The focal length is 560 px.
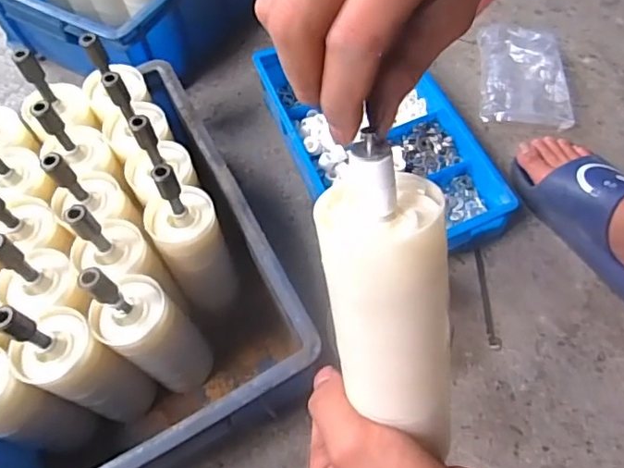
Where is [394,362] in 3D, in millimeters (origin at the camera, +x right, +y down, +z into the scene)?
(41, 62, 272)

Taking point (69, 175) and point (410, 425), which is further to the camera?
point (69, 175)

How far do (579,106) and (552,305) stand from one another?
1.041ft

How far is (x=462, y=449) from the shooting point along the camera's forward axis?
573 millimetres

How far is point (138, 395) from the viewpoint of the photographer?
58.1cm

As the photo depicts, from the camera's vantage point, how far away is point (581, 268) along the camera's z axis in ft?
2.13

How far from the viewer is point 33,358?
47.4 cm

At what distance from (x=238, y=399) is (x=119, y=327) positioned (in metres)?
0.11

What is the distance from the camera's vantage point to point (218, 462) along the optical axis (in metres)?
0.59

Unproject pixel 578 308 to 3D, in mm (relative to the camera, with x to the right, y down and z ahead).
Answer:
(311, 87, 628)

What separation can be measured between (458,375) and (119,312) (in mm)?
351

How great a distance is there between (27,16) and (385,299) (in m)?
0.71

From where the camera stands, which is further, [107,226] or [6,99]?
[6,99]

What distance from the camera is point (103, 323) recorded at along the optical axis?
0.48 m

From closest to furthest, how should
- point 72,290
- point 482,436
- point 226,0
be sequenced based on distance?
1. point 72,290
2. point 482,436
3. point 226,0

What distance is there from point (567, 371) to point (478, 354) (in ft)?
0.32

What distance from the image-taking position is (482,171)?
0.65 metres

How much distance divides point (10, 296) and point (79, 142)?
0.514 ft

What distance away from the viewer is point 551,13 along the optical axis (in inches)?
34.03

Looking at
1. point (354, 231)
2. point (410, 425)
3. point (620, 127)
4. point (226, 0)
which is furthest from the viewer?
point (226, 0)

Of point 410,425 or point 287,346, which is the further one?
point 287,346

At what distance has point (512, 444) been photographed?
0.57 meters

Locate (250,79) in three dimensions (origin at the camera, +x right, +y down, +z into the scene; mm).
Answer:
(-89, -229, 822)
